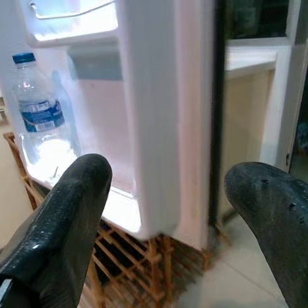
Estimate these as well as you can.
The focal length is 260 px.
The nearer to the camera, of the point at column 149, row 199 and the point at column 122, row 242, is the point at column 149, row 199.
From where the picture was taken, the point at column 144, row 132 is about 26 cm away.
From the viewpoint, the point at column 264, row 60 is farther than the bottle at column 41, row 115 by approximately 68 cm.
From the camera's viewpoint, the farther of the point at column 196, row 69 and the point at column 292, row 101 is the point at column 292, row 101.
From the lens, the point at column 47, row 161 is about 43 cm away.
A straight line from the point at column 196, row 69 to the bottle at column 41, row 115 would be 26 cm long.
